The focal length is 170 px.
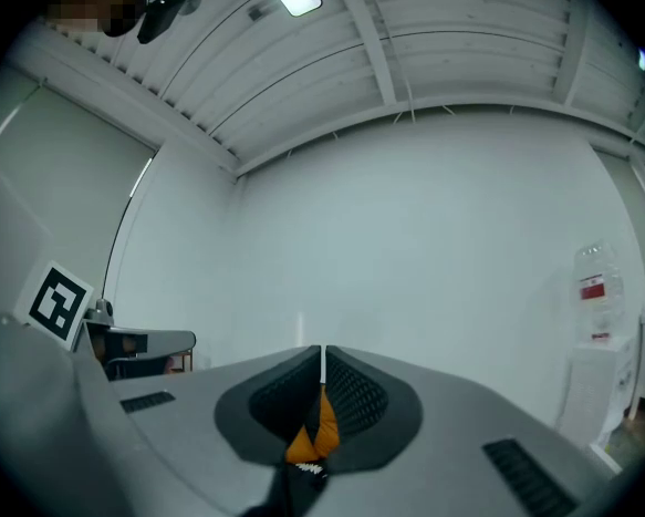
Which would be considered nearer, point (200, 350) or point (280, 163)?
point (200, 350)

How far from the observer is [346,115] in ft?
4.420

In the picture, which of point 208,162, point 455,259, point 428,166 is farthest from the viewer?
point 208,162

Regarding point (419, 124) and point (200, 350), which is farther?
point (200, 350)

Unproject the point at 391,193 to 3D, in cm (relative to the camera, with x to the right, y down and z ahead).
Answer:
(51.4, -48.9, 115.7)

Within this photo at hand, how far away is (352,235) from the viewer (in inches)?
46.68

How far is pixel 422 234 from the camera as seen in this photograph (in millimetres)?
980

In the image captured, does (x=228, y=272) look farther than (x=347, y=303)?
Yes

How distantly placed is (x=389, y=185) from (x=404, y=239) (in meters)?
0.470

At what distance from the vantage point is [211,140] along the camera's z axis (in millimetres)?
1629

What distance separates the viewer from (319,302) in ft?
3.717

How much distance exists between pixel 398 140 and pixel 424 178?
1.740 ft

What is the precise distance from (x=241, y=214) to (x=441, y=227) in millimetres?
2025

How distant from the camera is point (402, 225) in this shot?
1.053 m

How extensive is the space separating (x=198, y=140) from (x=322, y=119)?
1.486m

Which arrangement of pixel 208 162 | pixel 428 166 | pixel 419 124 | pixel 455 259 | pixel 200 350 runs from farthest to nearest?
pixel 208 162
pixel 200 350
pixel 419 124
pixel 428 166
pixel 455 259

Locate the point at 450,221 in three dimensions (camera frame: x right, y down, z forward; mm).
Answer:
(828, -236, 916)

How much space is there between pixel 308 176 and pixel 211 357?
2139mm

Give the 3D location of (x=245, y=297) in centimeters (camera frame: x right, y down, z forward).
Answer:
(-71.7, 35.9, 144.7)

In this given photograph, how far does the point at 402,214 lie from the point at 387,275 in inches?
17.35

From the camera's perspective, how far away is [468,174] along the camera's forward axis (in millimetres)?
929

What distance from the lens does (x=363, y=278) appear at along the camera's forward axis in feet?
3.473

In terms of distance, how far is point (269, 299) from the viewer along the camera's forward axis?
131.9cm
